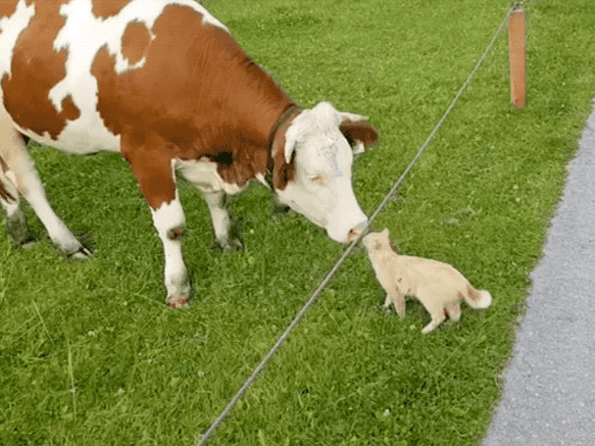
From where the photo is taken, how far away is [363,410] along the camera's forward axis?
13.1ft

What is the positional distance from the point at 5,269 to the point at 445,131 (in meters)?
4.97

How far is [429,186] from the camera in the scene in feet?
21.2

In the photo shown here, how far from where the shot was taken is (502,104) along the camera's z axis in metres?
8.03

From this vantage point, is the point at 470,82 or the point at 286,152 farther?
the point at 470,82

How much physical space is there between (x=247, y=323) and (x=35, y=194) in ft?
7.95

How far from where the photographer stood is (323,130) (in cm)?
407

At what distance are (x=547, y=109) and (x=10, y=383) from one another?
6525 millimetres

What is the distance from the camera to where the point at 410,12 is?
13.1 meters

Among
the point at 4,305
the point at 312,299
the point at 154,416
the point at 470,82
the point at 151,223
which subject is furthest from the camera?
the point at 470,82

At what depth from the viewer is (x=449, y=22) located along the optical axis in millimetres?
11976

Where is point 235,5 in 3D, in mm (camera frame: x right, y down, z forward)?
(-1447, -5079, 14962)

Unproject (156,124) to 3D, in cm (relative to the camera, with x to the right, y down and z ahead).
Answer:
(-100, -71, 461)

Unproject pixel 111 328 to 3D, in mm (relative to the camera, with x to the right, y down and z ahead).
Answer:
(-1440, 818, 5040)

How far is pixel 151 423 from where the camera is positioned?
4164 mm

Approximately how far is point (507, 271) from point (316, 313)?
1.58 metres

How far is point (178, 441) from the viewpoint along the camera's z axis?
4.01m

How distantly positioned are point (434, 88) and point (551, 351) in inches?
219

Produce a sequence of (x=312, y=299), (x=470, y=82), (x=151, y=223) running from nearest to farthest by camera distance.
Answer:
(x=312, y=299) < (x=151, y=223) < (x=470, y=82)

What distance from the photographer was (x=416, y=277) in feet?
14.4

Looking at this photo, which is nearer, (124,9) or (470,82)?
(124,9)

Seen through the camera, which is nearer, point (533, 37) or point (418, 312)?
point (418, 312)

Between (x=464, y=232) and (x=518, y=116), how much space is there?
107 inches
